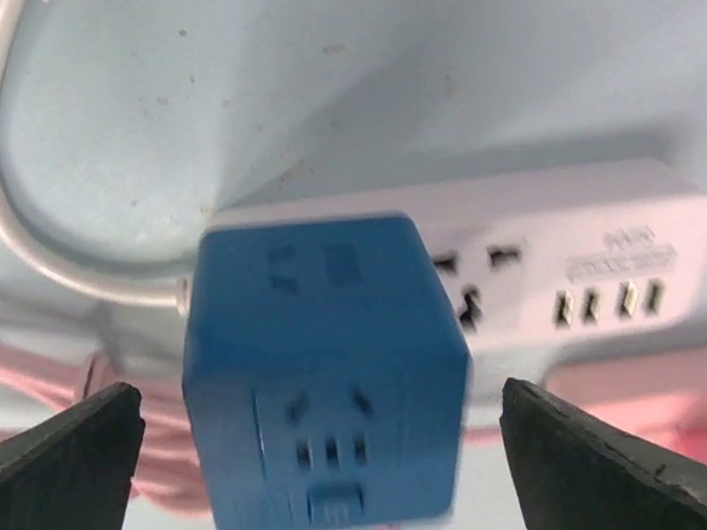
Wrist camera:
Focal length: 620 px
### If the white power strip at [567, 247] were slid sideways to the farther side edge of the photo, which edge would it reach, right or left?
Left.

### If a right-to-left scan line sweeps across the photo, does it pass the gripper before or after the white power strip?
After.

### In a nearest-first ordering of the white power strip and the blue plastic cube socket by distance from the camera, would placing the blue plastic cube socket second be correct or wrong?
Wrong.

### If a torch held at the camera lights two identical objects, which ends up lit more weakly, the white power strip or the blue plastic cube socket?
The white power strip.

